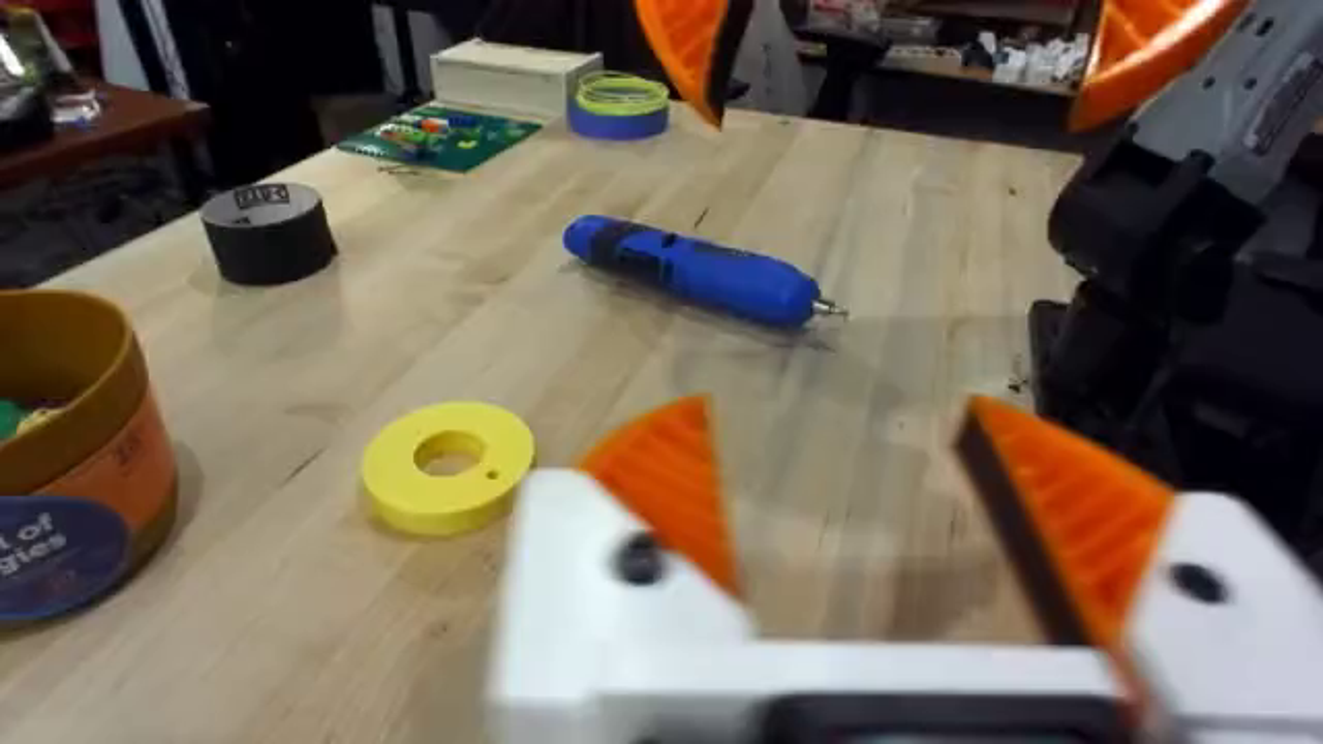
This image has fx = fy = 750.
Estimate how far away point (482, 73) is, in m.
0.919
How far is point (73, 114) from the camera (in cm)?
132.9
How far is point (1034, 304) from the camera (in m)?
0.553
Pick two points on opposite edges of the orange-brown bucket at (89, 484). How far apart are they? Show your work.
Real size ~ 14.5 cm
Opposite edges: (88, 296), (88, 602)
Size in the image = 602 - 296 = 306 px
